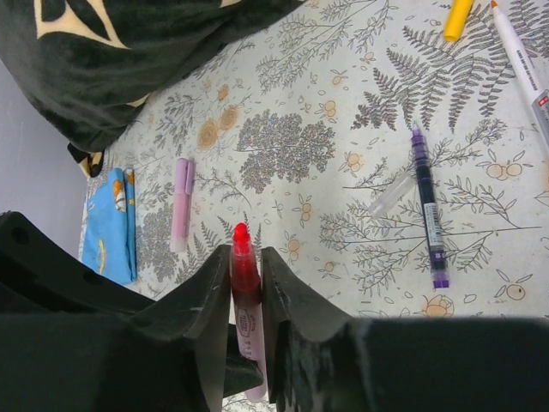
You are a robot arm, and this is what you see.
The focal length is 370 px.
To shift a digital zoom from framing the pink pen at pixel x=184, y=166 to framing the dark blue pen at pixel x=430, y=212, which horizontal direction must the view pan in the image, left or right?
right
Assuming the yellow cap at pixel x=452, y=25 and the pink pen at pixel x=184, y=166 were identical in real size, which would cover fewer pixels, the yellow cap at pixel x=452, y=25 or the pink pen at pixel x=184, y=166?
the pink pen
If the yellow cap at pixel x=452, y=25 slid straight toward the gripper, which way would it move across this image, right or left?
left
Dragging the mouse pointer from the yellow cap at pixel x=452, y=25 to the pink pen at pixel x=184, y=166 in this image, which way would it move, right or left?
left
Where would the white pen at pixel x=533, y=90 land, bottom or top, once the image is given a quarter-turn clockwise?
bottom
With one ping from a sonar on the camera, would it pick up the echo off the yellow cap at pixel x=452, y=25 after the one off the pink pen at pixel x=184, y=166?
no
